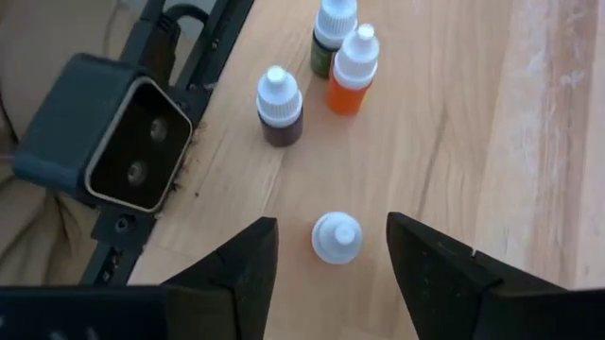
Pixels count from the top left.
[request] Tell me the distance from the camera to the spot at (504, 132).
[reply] Roughly 15.0 centimetres.
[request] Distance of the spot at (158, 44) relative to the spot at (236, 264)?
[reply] Roughly 10.0 centimetres.
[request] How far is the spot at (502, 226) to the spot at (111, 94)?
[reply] Roughly 16.4 centimetres.
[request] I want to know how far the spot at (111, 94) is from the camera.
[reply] Roughly 9.4 centimetres.
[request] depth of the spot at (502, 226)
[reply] Roughly 13.8 centimetres.
